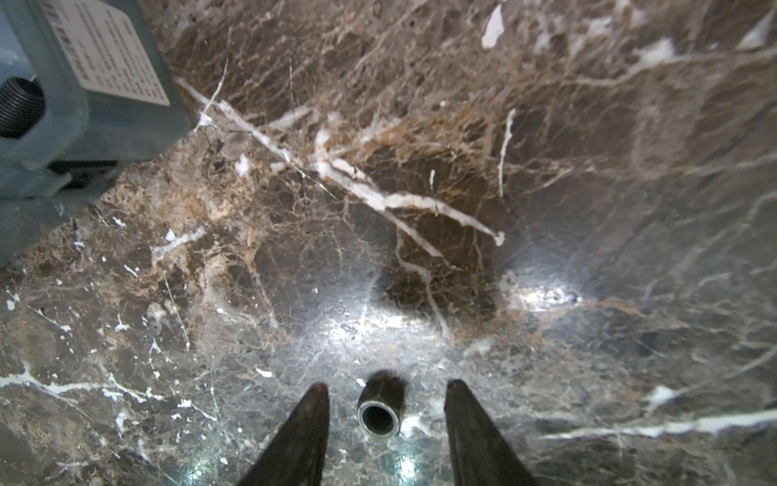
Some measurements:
Report the depth value at the white label located at (122, 55).
About 10.0 centimeters
What lateral correction lines the TCP up with the white label located at (122, 55)?
Left: 9.8 centimeters
In the direction the gripper is pointing, how far off is the loose black nut located at (381, 408)?
About 1.6 centimeters
How far left or right should I steer the arm to line up with the loose black nut located at (381, 408)?
Left: 0.3 centimeters
In the gripper's frame, where vertically is the white label located at (122, 55) compared with the gripper's line of pointing?
Up: 10.0 centimeters
Self-check: in my camera frame, up or down to aim at the loose black nut located at (381, 408)?
Down
